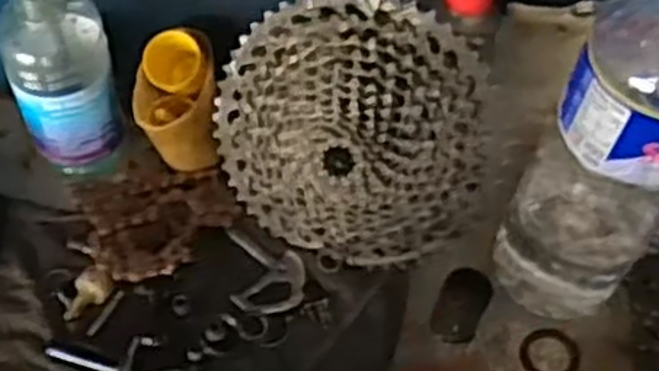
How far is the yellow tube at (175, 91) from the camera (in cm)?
68.8
